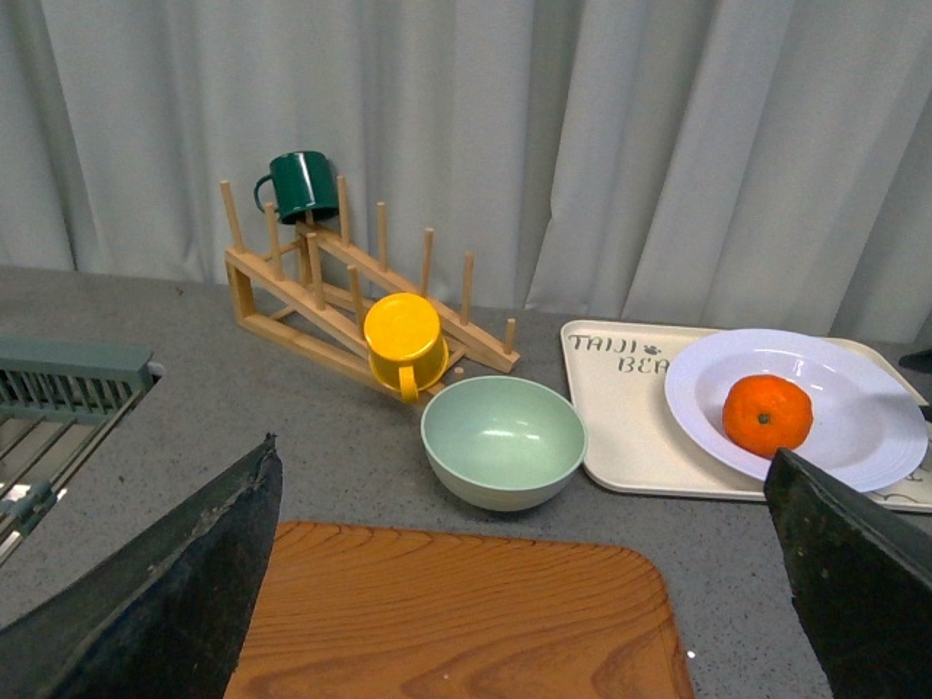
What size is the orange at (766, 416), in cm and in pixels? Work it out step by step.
Physical size ≈ 7.5 cm
Edges: (752, 452), (783, 378)
Apparent size = √((783 - 752)² + (452 - 378)²) = 80 px
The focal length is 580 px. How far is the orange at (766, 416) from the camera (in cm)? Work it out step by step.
Depth = focal length × physical size / apparent size = 580 × 7.5 / 80 = 54.4 cm
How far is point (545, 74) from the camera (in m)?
0.615
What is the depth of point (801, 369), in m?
0.653
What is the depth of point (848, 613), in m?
0.079
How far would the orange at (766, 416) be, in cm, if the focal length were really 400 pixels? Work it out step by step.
Depth = focal length × physical size / apparent size = 400 × 7.5 / 80 = 37.5 cm
